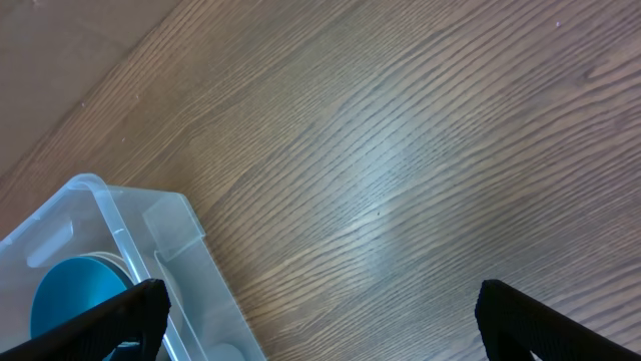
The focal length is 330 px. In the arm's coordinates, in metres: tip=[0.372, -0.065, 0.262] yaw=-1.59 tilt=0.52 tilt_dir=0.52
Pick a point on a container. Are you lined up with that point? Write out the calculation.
Container: pixel (107, 212)
Spot straight below the gripper: (388, 214)
Error right in the image ≈ -0.247 m
Error up in the image ≈ 0.004 m
Image right, in the arm's axes = (cos(yaw), sin(yaw)) = (cos(-1.59), sin(-1.59)) = (-0.019, -1.000)
Image up, in the arm's axes = (-sin(yaw), cos(yaw)) = (1.000, -0.019)
Move = error right · image right + error up · image up = -0.247 · (-0.019, -1.000) + 0.004 · (1.000, -0.019) = (0.009, 0.247) m
New position = tip + move = (0.372, -0.065) + (0.009, 0.247) = (0.381, 0.182) m
Distance to move = √(0.009² + 0.247²) = 0.247 m
Lined up (within 0.02 m)? 0.247 ≥ 0.02, so no
